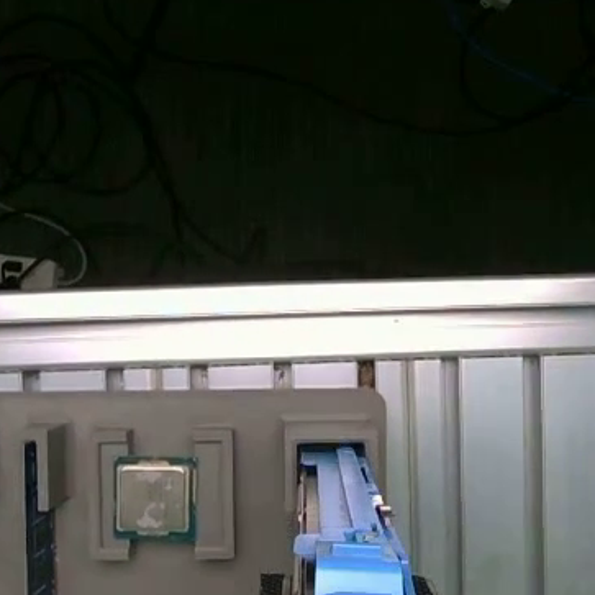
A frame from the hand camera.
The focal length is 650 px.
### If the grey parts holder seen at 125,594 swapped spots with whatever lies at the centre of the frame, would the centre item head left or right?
Left

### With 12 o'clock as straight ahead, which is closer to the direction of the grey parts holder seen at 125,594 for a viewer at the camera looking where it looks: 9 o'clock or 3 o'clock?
9 o'clock

